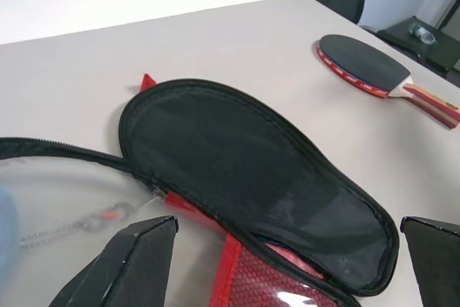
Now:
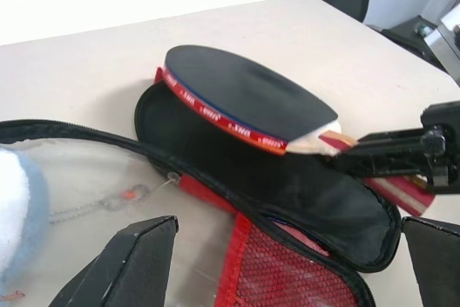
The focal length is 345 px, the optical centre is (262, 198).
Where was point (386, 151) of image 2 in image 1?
moved
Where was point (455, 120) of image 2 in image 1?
moved
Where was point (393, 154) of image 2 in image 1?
moved
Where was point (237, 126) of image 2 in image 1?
moved
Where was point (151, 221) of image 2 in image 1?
on the gripper
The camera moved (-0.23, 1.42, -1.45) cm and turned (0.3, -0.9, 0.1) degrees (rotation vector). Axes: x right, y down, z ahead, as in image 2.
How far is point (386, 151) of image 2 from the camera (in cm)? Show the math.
Same point in image 1: it moved, so can't triangulate
Depth by eye ≈ 21.8 cm
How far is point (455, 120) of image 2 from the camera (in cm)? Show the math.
Same point in image 1: it moved, so can't triangulate
Depth by eye ≈ 19.0 cm
